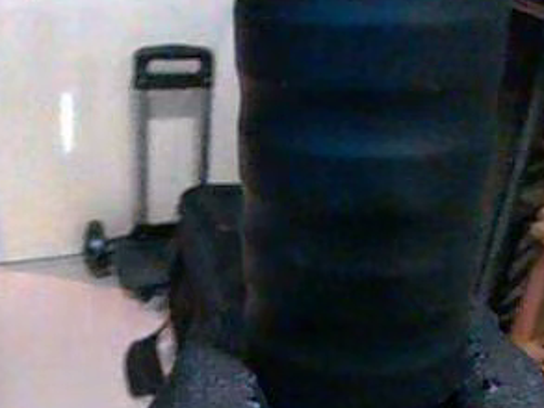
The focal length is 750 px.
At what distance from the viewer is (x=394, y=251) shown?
0.211 ft

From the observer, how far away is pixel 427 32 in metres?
0.062

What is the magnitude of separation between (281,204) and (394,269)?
1.2 centimetres

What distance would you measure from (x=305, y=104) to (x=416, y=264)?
1.7cm

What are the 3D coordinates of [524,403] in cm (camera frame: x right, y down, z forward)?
(2.5, 2.0, 7.3)

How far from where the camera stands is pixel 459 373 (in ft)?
0.236

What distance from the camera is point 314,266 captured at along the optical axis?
0.216ft

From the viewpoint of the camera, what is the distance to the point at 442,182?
64 millimetres

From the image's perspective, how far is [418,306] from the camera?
66mm

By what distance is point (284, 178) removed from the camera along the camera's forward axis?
0.217 feet

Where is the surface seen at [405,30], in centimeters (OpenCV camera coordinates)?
(1.1, -1.4, 6.1)

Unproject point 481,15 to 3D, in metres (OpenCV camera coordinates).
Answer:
(0.018, -0.016, 0.064)

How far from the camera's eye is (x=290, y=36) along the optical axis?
6.4 centimetres

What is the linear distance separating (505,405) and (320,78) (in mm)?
37

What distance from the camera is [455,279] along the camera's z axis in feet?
0.222

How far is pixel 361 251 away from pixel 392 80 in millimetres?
15
